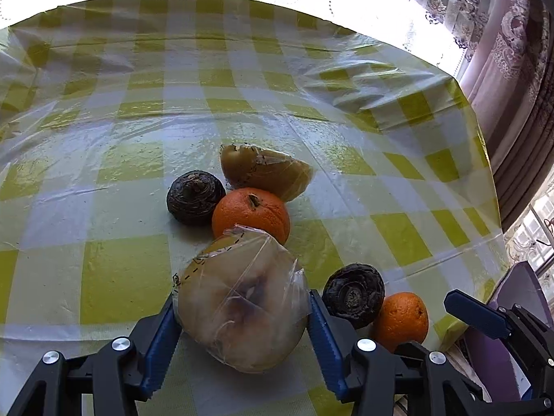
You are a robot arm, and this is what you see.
Q1. Which is nearer to us in this shot, the plastic-wrapped pale cut fruit at pixel (243, 303) or the dark wrinkled fruit at pixel (195, 196)?
A1. the plastic-wrapped pale cut fruit

Q2. How wide must the gripper open to fit around the plastic-wrapped pale cut fruit at pixel (243, 303) (centimeters)?
A2. 6cm

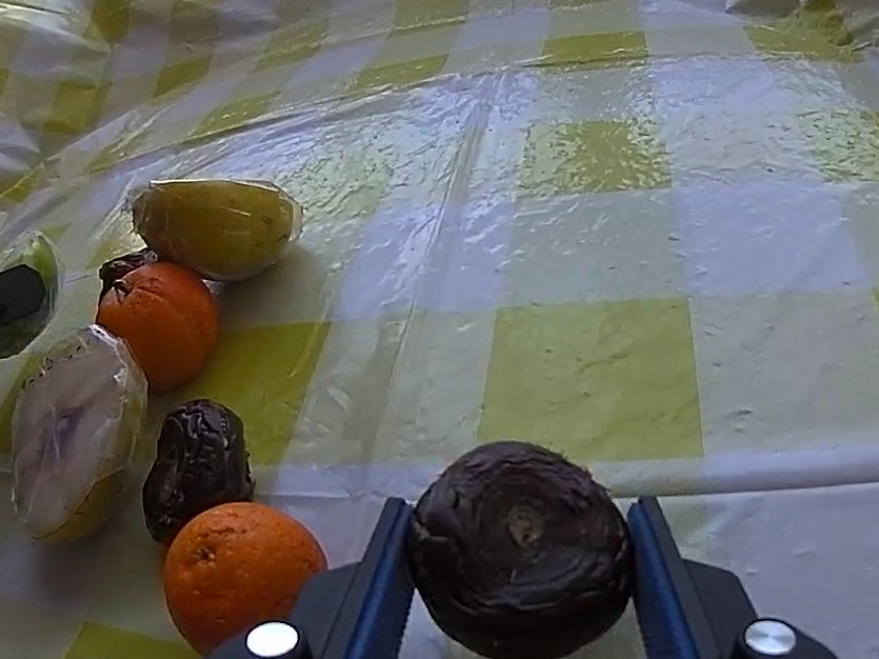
Q3. How wide must the gripper open to fit around the wrinkled dark fruit at pixel (521, 565) (centimeters)?
A3. 4cm

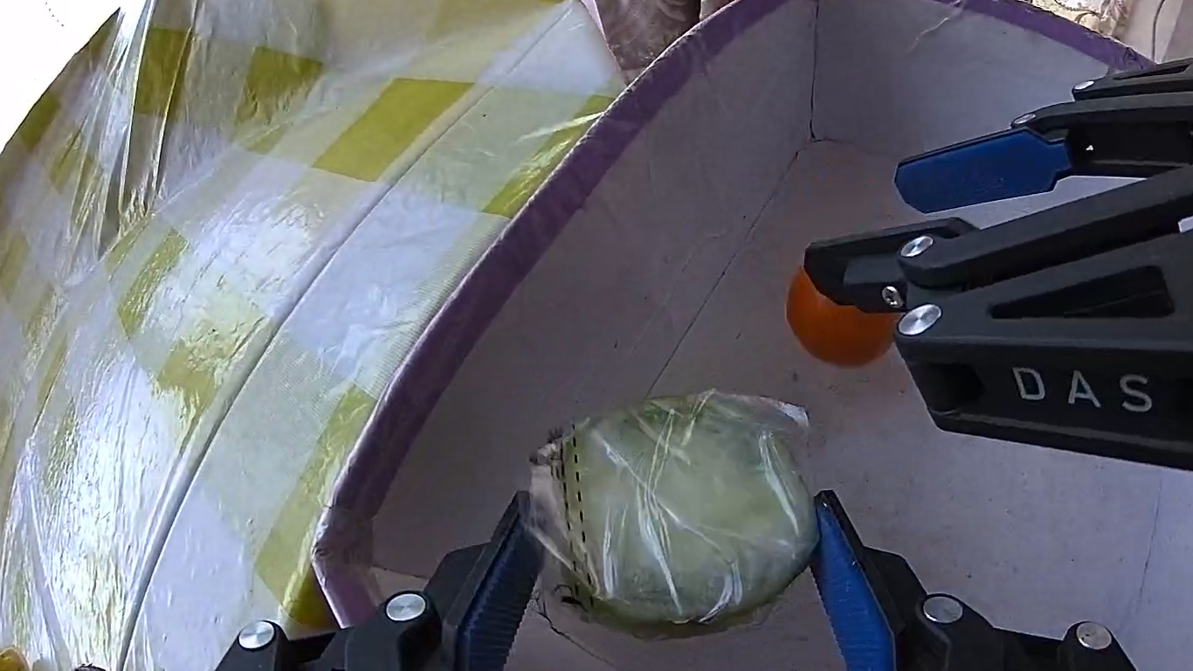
Q4. How wide must the gripper open to fit around the plastic-wrapped green melon at pixel (682, 516) (centimeters)?
A4. 6cm

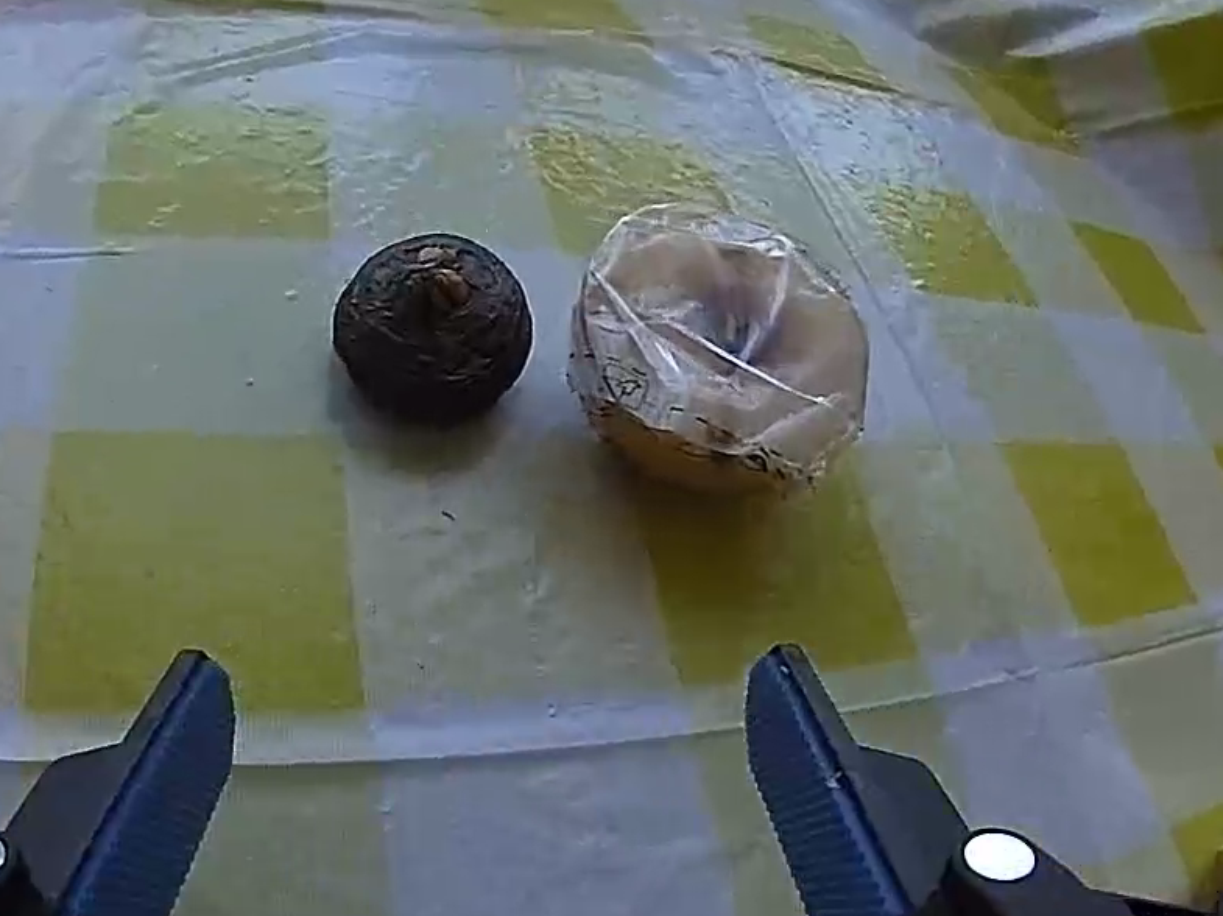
Q5. How wide must the gripper open to fit around the dark round fruit at pixel (433, 327) (centimeters)?
A5. 4cm

